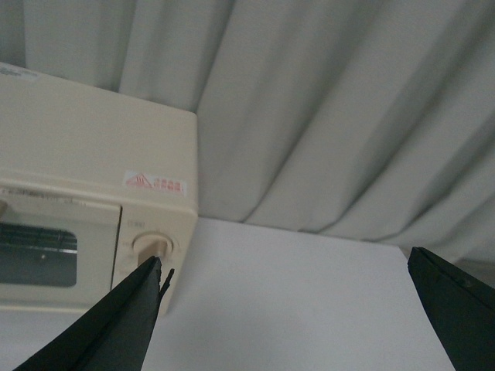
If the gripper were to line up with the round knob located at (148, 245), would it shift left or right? Confirmed: left.
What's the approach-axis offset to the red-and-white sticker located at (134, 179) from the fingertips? The red-and-white sticker located at (134, 179): 15.8 centimetres.
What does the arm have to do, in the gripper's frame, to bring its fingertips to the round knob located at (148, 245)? The fingertips will meet the round knob located at (148, 245) after a gripper-frame move of 9.7 centimetres left, 11.3 centimetres down and 13.8 centimetres forward.
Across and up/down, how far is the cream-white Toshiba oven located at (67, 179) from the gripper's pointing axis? The gripper should go 14.9 centimetres left and 4.3 centimetres down.
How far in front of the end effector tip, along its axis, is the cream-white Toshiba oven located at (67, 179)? About 13.4 centimetres along the axis.
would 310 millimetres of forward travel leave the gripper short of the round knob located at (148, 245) No.
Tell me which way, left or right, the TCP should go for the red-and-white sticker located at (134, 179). For the red-and-white sticker located at (134, 179), it's left.
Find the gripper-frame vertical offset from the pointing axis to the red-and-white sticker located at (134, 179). The up/down move of the end effector in its own frame that lines it up with the red-and-white sticker located at (134, 179) is 5.6 centimetres down.
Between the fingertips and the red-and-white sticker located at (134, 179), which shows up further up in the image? The red-and-white sticker located at (134, 179) is further up in the image.
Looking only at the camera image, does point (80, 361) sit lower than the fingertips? Yes.
